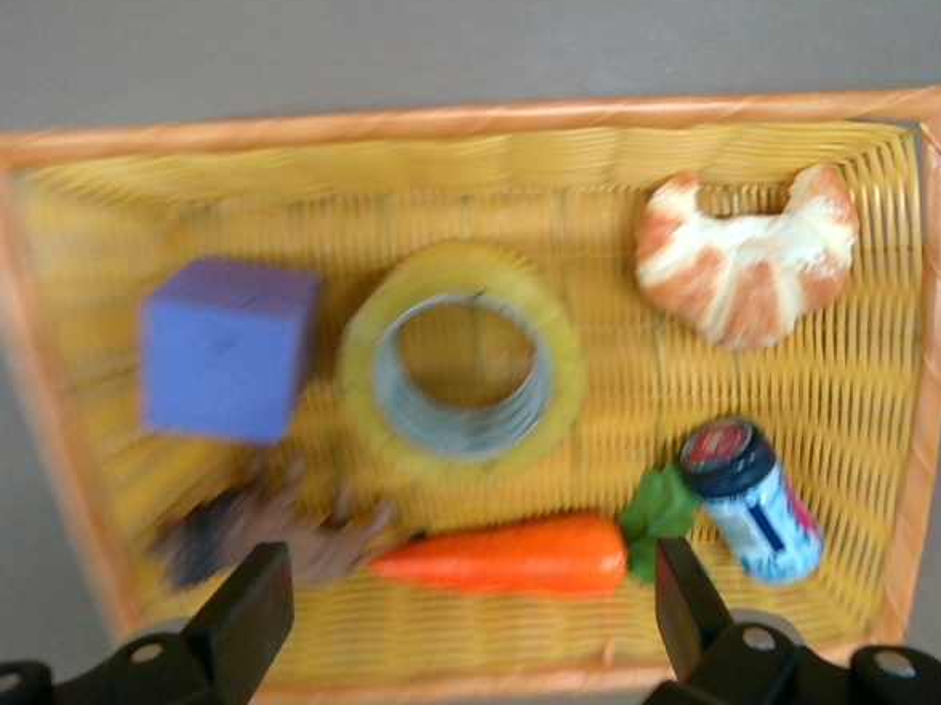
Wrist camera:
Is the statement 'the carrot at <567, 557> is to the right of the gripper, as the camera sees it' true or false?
true
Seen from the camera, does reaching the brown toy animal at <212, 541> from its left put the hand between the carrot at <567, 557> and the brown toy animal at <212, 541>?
no
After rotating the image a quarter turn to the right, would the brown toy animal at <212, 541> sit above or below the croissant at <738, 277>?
above
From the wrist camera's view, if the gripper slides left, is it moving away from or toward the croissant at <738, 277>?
away from
